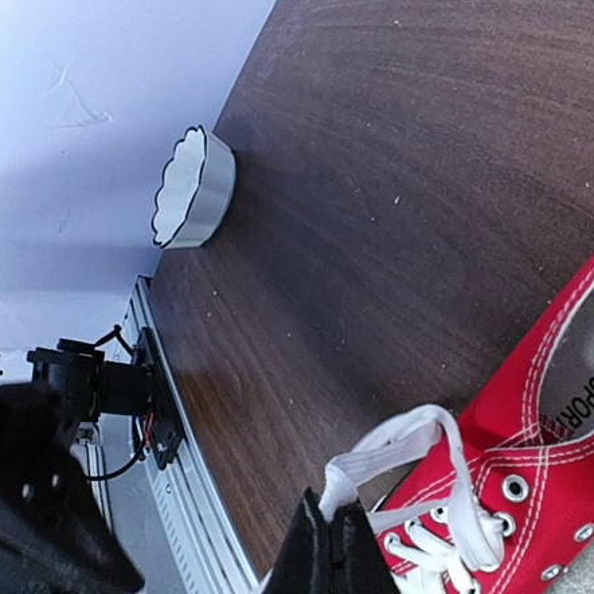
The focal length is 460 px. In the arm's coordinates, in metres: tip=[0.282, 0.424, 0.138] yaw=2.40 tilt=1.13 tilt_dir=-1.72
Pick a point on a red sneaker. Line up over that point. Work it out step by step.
Red sneaker: at (573, 419)
Where the gripper would land: (490, 487)
Offset right in the picture ≈ 0.019 m
Offset up in the picture ≈ 0.020 m
Picture right, in the arm's axes = (cos(yaw), sin(yaw)) = (cos(2.40), sin(2.40)) = (-0.737, 0.675)
Picture up, in the arm's axes = (-sin(yaw), cos(yaw)) = (-0.675, -0.737)
Move = offset right × picture right + offset up × picture up = 0.019 × (-0.737, 0.675) + 0.020 × (-0.675, -0.737) = (-0.028, -0.002) m
New position = tip + move = (0.282, 0.424) + (-0.028, -0.002) = (0.254, 0.422) m
Length of the move = √((-0.028)² + (-0.002)²) = 0.028 m
Lined up before the move (within 0.02 m)? 0.028 ≥ 0.02, so no
